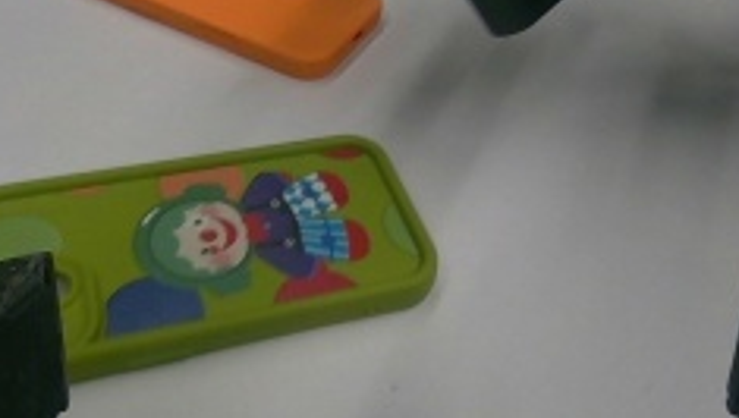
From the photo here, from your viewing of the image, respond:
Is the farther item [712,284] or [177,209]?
[712,284]

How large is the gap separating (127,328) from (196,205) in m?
0.05

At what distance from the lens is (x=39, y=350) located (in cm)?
7.8

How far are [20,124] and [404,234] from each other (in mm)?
159

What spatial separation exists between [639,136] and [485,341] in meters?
0.14

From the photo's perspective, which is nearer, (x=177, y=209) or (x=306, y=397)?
(x=306, y=397)

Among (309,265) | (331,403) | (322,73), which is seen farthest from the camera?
(322,73)

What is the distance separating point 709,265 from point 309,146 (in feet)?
0.52

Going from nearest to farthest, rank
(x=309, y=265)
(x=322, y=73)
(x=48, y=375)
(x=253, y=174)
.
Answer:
(x=48, y=375) → (x=309, y=265) → (x=253, y=174) → (x=322, y=73)

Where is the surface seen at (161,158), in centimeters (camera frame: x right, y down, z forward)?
(-8.1, -2.0, 26.4)

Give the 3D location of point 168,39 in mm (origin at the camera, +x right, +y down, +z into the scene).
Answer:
(-94, -79, 317)

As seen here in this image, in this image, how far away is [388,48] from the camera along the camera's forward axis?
33.3 cm

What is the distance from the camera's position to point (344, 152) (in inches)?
10.37

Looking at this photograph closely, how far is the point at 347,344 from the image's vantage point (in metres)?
0.22

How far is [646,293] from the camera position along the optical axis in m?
0.25

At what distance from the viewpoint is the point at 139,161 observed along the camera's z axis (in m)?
0.26

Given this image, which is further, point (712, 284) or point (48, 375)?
point (712, 284)

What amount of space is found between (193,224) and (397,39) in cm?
15.9

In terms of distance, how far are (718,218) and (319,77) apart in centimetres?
17.8

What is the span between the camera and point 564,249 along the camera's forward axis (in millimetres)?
261

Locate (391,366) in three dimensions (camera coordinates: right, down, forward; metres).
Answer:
(0.007, 0.050, 0.216)

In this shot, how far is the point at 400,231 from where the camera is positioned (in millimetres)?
240

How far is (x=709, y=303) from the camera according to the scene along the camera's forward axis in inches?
9.95
